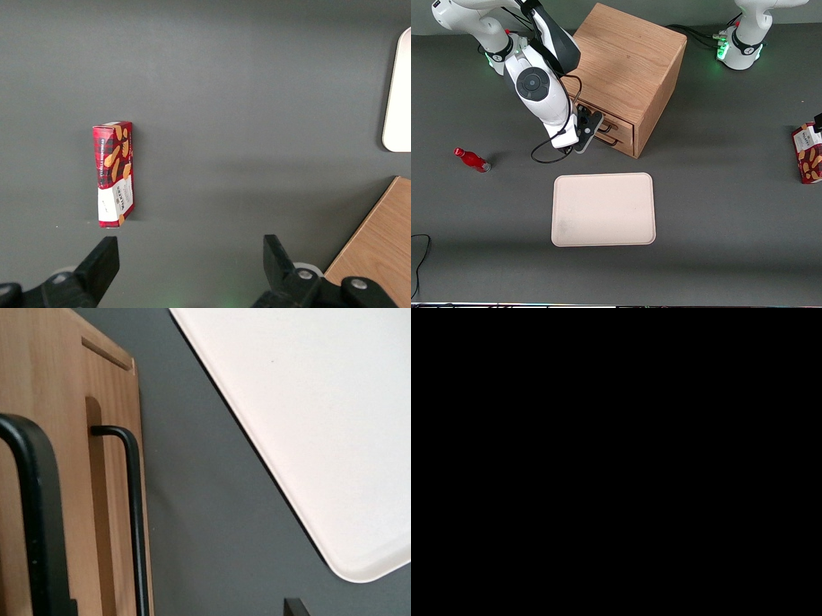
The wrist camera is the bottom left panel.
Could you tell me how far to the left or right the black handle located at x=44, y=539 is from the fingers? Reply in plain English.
Compared with the fingertips, the black handle located at x=44, y=539 sits off to the side by 3.9 cm to the left.
